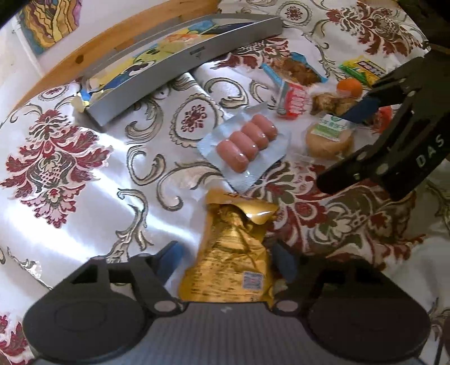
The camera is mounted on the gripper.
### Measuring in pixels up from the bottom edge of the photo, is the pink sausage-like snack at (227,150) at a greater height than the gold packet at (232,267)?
Yes.

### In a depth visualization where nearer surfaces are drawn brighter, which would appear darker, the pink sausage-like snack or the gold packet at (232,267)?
The pink sausage-like snack.

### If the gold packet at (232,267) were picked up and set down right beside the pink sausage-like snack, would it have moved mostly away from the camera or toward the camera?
Away from the camera.

